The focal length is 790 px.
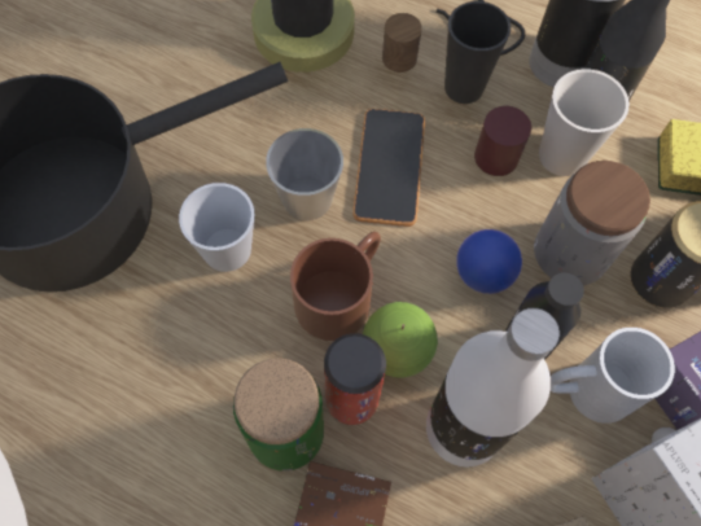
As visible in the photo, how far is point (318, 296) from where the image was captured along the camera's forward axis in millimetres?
829

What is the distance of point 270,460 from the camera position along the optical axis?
707 mm

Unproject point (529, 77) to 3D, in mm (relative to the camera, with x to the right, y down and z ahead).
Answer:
(216, -225, 949)

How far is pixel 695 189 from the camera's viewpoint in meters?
0.879

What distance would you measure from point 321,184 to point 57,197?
29.5 centimetres

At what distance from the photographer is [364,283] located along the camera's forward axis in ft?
2.661

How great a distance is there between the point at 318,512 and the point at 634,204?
15.94 inches

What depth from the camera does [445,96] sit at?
0.936 meters

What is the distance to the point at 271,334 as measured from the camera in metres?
0.815

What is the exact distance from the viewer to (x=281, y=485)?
29.77 inches

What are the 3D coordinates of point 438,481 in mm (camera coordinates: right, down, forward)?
(84, 209, 761)

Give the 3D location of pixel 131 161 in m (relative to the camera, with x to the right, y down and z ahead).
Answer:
(-0.216, -0.100, 0.769)

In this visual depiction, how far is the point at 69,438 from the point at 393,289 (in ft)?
1.175

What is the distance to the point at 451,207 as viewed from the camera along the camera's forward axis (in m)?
0.877

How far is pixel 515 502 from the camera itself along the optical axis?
75.4cm
